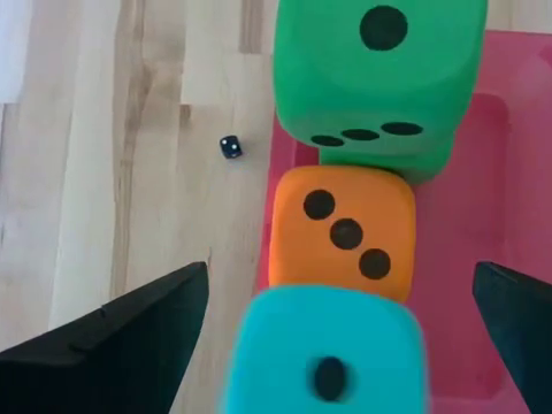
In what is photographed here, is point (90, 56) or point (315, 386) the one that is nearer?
point (315, 386)

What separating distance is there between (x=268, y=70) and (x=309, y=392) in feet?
0.796

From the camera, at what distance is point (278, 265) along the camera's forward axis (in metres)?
0.202

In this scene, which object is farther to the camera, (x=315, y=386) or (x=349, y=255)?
(x=349, y=255)

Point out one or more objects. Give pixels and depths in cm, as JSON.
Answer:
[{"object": "soft teal foam die", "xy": [323, 350], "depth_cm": 14.4}, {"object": "orange die", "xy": [340, 235], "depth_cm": 19.7}]

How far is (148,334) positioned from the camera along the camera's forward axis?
0.252ft

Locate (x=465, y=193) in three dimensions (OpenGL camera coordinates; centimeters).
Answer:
(14.4, 1.0, -27.1)

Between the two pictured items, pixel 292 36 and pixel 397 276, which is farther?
pixel 397 276

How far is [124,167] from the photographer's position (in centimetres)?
30.3

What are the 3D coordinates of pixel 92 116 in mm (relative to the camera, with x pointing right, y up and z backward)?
(-146, 72, -312)

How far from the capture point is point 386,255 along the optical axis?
192mm

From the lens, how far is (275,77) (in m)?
0.150

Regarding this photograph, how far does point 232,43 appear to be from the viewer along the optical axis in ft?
1.009

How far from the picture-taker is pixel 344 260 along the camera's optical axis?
195 mm

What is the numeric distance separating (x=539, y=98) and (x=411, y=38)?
19.0 centimetres

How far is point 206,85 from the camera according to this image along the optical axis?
1.001 ft

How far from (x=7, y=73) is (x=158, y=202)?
0.170 meters

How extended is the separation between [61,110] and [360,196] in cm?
25.7
